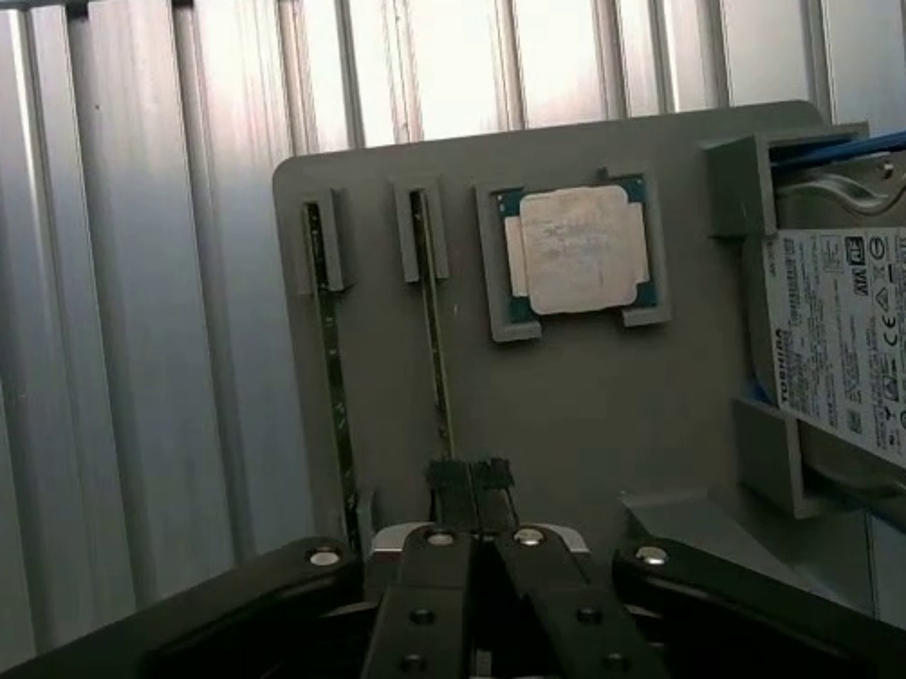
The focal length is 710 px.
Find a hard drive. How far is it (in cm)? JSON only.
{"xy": [867, 353], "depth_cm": 18.9}
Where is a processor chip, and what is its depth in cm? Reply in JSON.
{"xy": [578, 250], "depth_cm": 24.8}
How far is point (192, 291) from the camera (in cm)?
26.8
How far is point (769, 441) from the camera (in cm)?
23.9
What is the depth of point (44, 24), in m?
0.266
